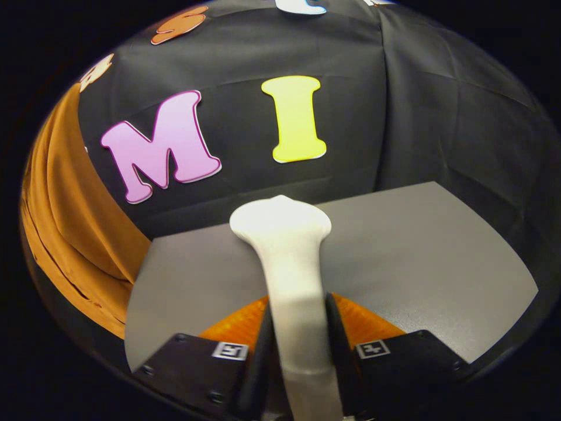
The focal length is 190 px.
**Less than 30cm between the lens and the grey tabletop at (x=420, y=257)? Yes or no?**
Yes

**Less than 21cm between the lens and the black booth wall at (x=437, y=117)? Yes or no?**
No

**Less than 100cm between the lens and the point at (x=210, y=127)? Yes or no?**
Yes

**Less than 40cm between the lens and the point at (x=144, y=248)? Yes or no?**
Yes

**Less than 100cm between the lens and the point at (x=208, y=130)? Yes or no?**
Yes

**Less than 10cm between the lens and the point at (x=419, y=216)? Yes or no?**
No

